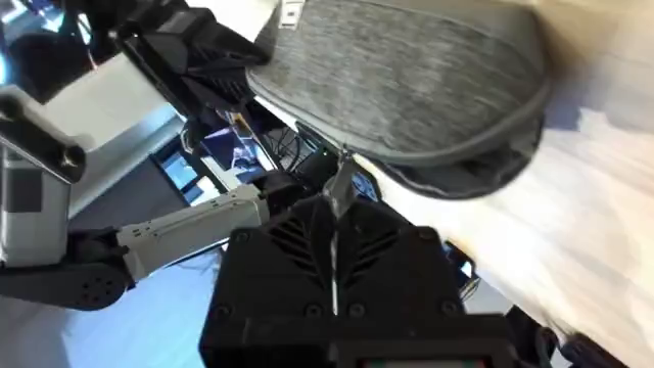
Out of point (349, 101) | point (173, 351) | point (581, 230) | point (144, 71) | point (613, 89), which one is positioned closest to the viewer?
point (613, 89)

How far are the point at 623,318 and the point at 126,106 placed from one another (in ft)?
1.514

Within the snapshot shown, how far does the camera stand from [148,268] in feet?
1.577

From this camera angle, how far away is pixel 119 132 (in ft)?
1.161

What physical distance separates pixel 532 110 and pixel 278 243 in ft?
0.405

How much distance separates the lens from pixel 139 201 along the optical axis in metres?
3.379

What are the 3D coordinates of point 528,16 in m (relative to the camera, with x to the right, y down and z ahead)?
(0.089, -0.073, 0.169)

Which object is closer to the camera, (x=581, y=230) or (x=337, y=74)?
(x=337, y=74)

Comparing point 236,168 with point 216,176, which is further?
point 216,176

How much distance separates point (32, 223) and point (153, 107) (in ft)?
0.597

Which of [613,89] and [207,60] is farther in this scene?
[207,60]

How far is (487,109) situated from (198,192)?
317.9 centimetres

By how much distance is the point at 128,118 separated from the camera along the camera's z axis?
13.86 inches

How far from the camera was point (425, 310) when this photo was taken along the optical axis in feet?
0.356

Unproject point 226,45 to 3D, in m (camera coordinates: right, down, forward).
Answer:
(-0.081, -0.102, 0.287)

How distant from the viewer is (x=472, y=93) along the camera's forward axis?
16.9cm

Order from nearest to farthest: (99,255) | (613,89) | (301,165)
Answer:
(613,89)
(99,255)
(301,165)

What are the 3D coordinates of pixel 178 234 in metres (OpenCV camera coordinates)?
(-0.203, 0.075, 0.496)

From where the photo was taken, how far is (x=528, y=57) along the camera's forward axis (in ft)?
0.542

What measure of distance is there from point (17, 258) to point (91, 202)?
12.754 ft

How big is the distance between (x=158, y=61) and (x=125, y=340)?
10.486 feet

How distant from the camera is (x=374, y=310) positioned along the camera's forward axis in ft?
0.357

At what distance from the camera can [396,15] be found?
0.199 metres
